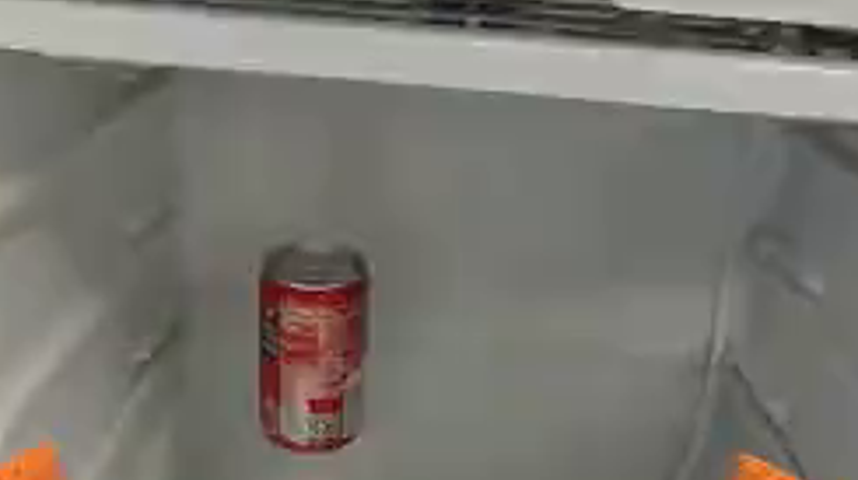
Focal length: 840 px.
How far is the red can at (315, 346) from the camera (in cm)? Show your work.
Actual size: about 11.2 cm
Edge pixels: (315, 247), (315, 453)
Size in the image = 453 - 247 = 206 px
Depth = focal length * actual size / size in the image = 840 * 11.2 / 206 = 45.7 cm
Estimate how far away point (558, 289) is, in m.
0.577
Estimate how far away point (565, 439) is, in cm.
62.4
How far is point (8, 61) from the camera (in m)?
0.324
